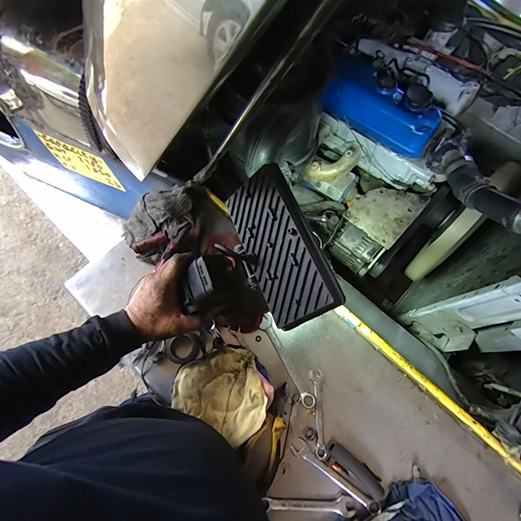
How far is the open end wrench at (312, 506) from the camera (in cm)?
42.6
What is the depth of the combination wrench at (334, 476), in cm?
43.7
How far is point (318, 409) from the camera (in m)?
0.464
